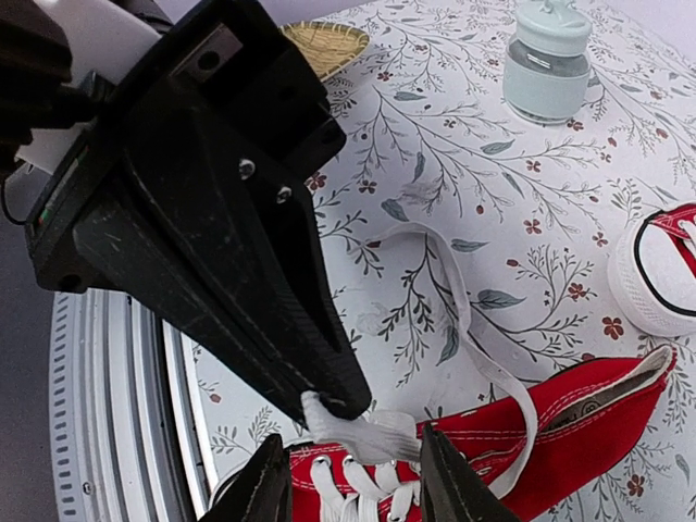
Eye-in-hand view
the on-screen vertical direction for getting the grey-lidded jar at [547, 64] to the red shoe at [600, 396] is down
Against the red shoe at [600, 396], in depth from the camera, the grey-lidded jar at [547, 64] is farther.
Horizontally, the red shoe at [600, 396] falls on this side of the gripper in the photo: right
As seen in the photo, from the grey-lidded jar at [547, 64] the gripper is off to the left.
